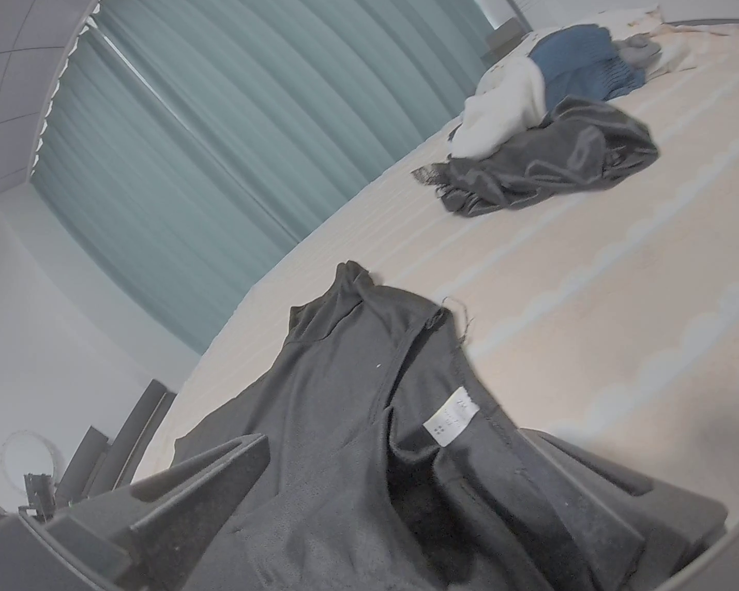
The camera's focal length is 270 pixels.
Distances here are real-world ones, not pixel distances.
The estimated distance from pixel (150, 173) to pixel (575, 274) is 231.2 centimetres.
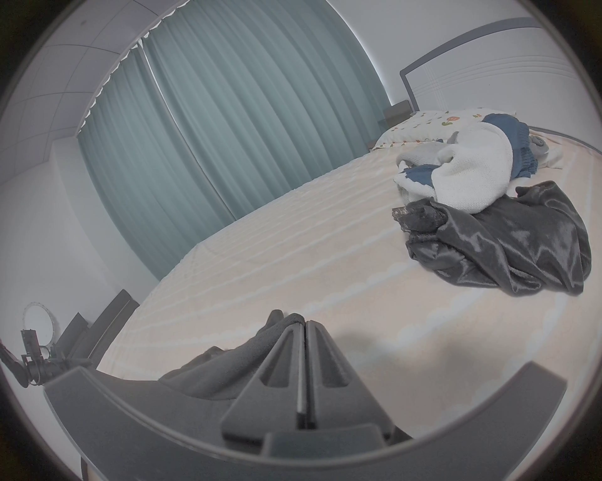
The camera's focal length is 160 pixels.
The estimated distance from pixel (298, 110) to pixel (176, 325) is 150.0 centimetres.
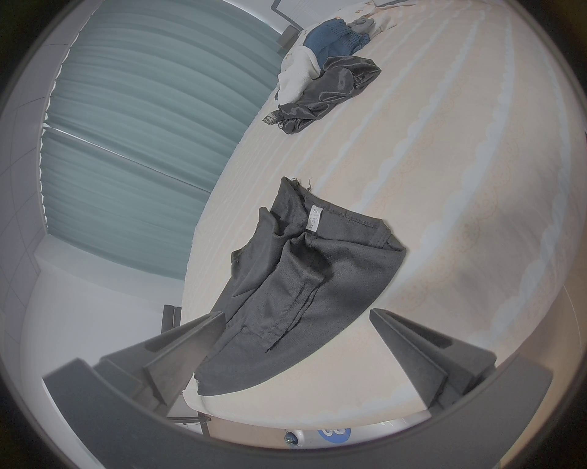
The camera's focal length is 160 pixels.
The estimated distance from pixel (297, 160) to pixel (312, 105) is 12.2 centimetres.
